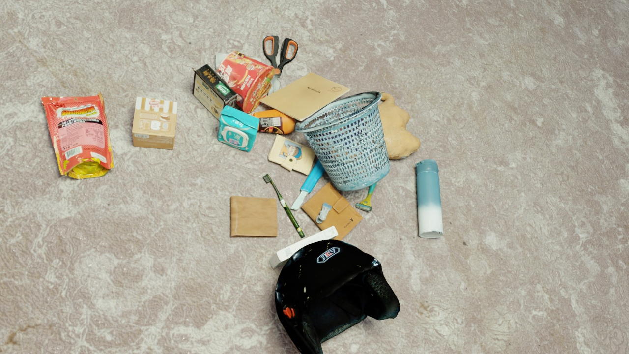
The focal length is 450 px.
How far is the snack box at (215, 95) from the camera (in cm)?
111.9
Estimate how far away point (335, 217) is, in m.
1.13
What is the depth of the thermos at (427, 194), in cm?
123.4
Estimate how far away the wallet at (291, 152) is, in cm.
117.9
